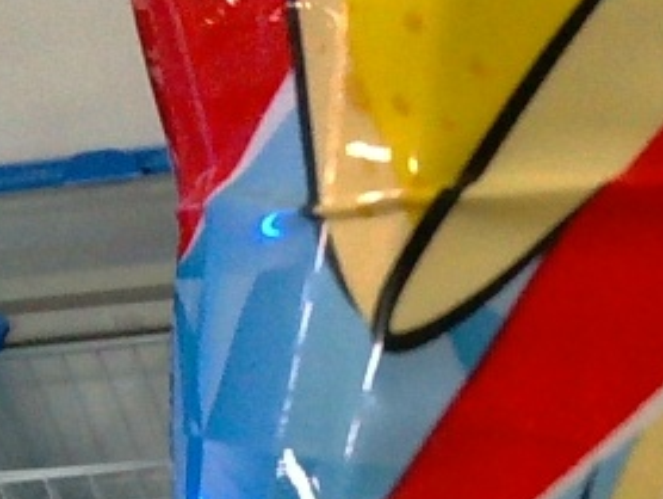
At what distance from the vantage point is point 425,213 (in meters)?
0.064

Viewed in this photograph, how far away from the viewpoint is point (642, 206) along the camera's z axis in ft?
0.202

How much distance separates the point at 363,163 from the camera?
0.066 m

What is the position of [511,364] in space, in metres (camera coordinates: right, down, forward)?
(0.012, 0.008, 0.062)

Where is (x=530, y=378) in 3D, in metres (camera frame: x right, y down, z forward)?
(0.013, 0.009, 0.062)

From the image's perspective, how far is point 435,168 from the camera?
6.5cm

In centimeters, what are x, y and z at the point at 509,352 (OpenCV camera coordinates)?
(1.2, 0.7, 6.2)

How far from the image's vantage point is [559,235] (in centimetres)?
6.2

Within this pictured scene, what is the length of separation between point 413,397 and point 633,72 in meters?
0.026

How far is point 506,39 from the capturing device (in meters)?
0.064

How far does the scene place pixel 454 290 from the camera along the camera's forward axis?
2.50 inches

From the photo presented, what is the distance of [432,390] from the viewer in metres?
0.064

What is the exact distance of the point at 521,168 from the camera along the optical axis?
0.208ft
